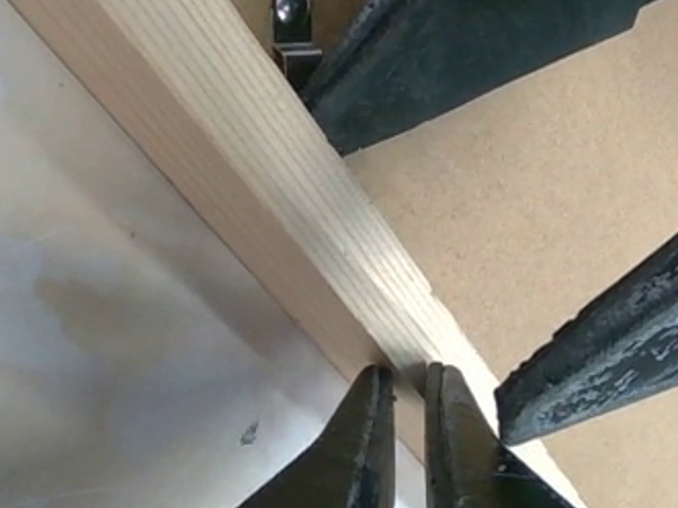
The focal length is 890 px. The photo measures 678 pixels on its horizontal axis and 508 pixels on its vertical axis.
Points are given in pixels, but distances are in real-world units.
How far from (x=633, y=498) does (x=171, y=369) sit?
0.167m

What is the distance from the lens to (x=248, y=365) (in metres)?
0.149

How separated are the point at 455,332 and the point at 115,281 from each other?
0.184ft

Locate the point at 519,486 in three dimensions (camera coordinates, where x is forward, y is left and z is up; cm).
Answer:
(9.2, -1.9, -2.5)

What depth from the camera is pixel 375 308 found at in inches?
5.40

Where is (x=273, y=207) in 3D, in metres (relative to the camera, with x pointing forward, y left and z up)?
(0.122, 0.009, 0.006)

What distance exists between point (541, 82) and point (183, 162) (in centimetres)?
9.2

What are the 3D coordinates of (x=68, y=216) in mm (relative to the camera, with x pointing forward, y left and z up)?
(124, 37, 5)

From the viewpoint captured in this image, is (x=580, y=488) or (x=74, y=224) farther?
(x=580, y=488)

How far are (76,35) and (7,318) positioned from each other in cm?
3.8

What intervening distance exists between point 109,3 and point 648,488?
21.6 cm

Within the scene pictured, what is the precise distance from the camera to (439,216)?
169mm

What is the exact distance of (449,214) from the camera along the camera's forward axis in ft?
0.563

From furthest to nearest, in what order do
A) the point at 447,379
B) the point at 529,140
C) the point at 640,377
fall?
1. the point at 529,140
2. the point at 447,379
3. the point at 640,377

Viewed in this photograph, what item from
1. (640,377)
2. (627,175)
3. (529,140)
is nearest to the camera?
(640,377)

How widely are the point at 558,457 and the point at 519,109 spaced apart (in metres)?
0.092

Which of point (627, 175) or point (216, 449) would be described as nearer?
point (216, 449)

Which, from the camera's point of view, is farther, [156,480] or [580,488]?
[580,488]

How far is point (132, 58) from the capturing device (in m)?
0.109

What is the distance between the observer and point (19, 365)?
0.401 feet

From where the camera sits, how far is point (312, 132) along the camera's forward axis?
0.124 meters

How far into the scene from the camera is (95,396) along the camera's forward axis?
0.429 feet

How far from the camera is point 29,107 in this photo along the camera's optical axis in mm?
118
